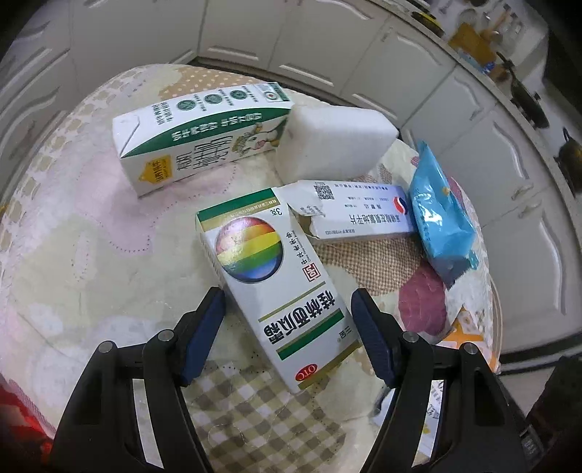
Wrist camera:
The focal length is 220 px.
Q1. the point at x=139, y=90 or the medicine box near x=276, y=287 nearer to camera
A1. The medicine box near x=276, y=287

Q2. Can you see whether the point at x=385, y=162 or the point at x=332, y=84 is farther from the camera?
A2. The point at x=332, y=84

Q3. Out of the point at x=441, y=103 and the point at x=294, y=355, which is closer in?
A3. The point at x=294, y=355

